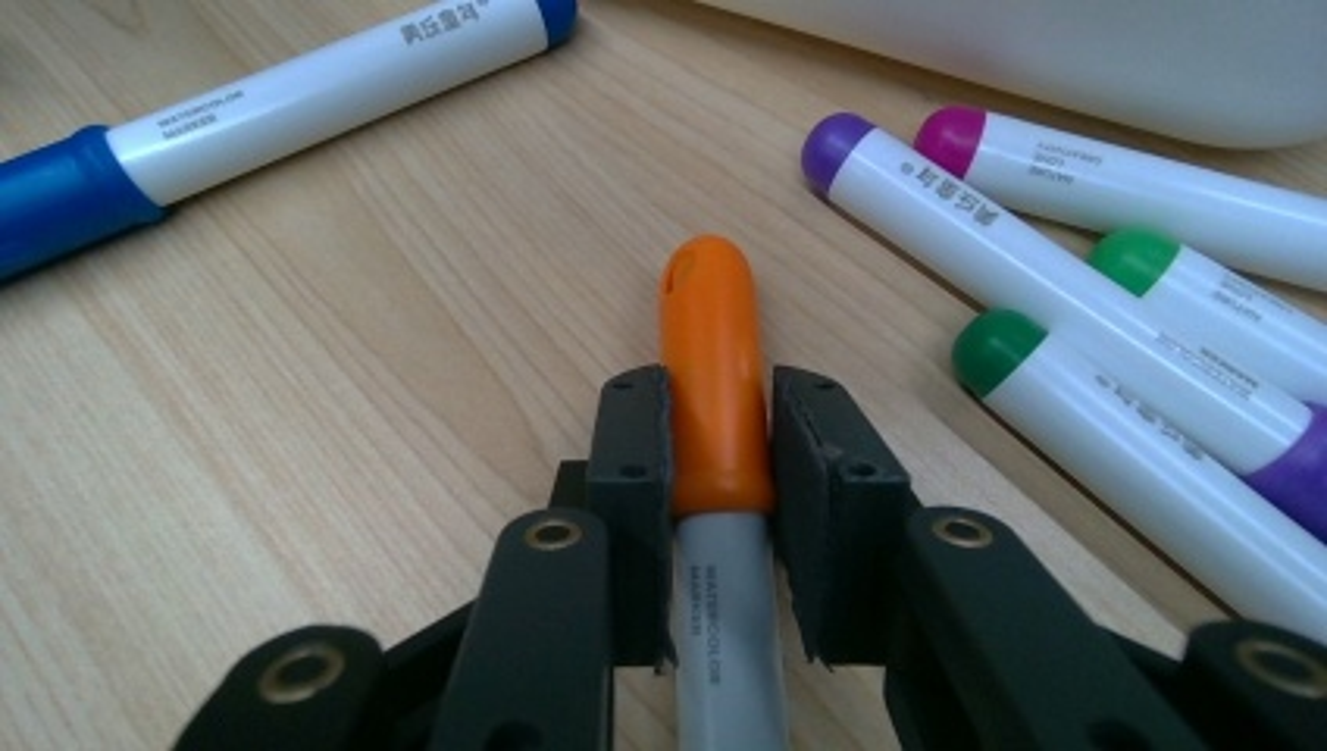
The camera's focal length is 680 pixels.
| the orange-capped marker located at (705, 289) width estimate (cm) | 1.3 |
| the orange-capped marker located at (705, 289) distance from lens (cm) | 9.9 |
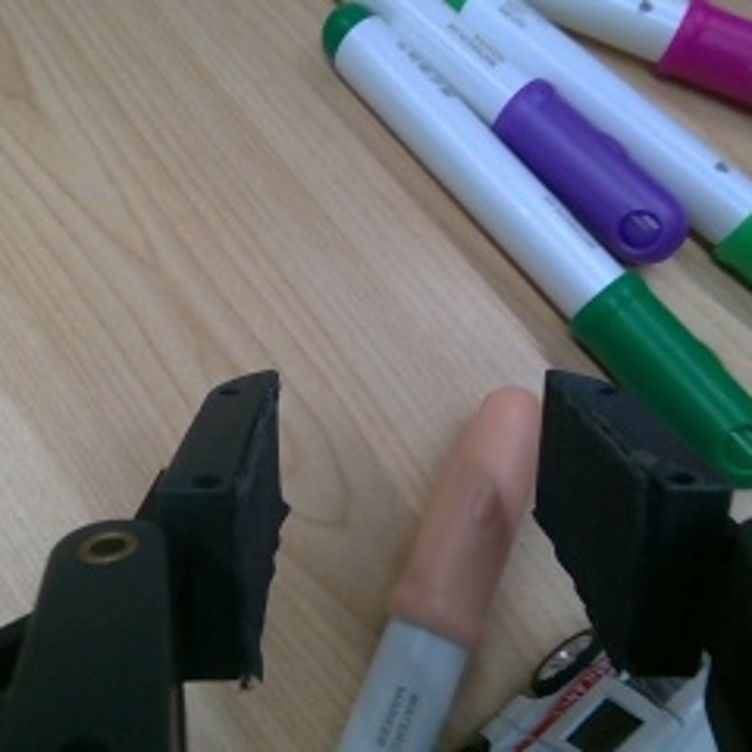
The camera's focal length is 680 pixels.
| the orange cap located at (480, 496) width estimate (cm) | 1.6 |
| the orange cap located at (480, 496) distance from lens (cm) | 12.3 |
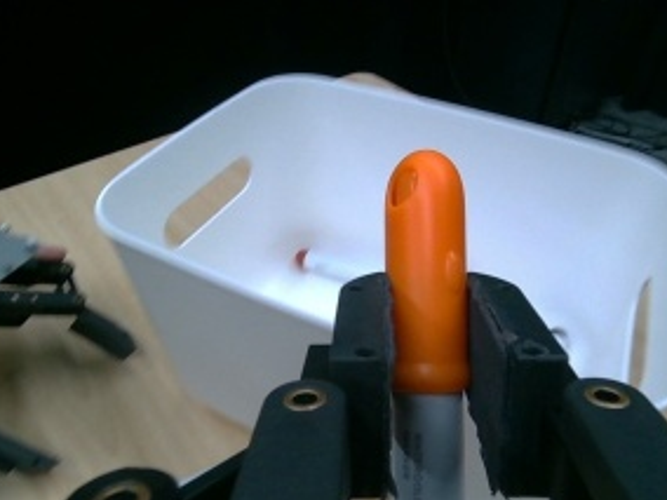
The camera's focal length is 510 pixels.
| the orange-capped marker located at (423, 198) distance from lens (cm) | 10.3 |
